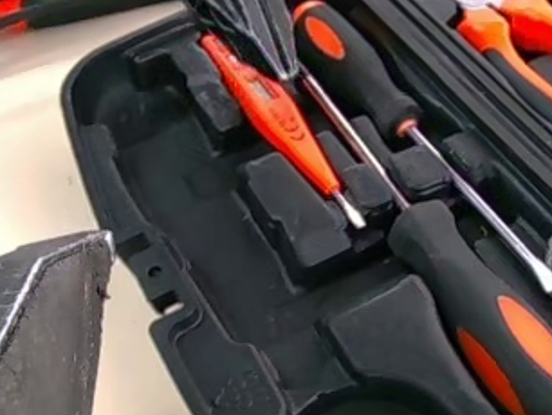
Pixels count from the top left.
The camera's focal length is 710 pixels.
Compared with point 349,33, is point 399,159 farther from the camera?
No
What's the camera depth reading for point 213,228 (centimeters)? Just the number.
27.2
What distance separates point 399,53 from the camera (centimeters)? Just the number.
29.8
